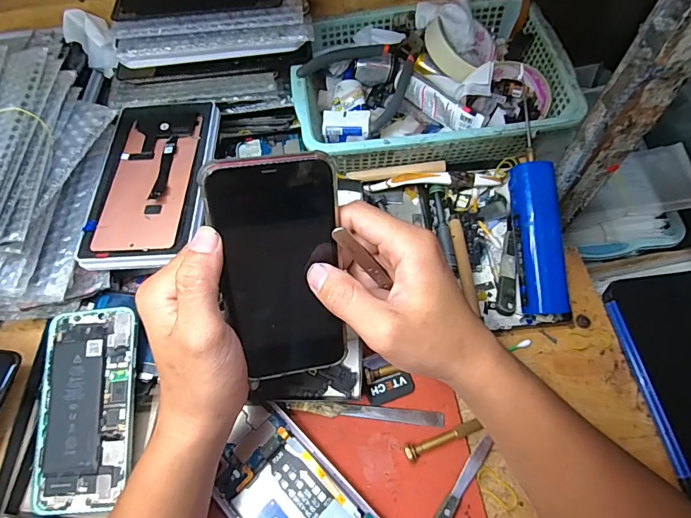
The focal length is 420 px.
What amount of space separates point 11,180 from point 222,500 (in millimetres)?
286

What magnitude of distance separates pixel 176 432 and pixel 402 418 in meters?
0.176

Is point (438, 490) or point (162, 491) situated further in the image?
point (438, 490)

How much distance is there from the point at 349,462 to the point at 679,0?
359 mm

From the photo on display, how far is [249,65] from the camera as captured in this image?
1.404ft

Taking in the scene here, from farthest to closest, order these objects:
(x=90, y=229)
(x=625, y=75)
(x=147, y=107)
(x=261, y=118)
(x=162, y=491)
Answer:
1. (x=261, y=118)
2. (x=147, y=107)
3. (x=90, y=229)
4. (x=625, y=75)
5. (x=162, y=491)

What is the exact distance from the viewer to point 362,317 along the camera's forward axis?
234 millimetres

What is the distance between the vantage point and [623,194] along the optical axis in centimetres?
50.9

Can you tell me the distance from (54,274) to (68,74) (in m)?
0.176

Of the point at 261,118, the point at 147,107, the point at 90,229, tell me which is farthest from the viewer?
the point at 261,118

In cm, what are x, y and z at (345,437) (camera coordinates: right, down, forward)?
(0.0, 14.4, 33.5)

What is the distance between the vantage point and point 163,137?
41.0 centimetres

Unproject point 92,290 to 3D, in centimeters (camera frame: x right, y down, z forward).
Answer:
(-21.9, 2.7, 36.2)

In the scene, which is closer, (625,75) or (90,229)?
(625,75)

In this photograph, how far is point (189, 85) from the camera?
1.417 feet

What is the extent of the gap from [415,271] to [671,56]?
0.187 m

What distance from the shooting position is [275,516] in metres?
0.305

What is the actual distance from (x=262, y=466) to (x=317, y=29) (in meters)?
0.441

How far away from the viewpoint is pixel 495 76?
1.446 feet

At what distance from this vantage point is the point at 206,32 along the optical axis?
14.49 inches

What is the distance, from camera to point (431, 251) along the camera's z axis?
24.5 centimetres

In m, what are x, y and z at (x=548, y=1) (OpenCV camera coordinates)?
(0.415, -0.528, 0.854)

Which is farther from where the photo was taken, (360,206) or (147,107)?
(147,107)
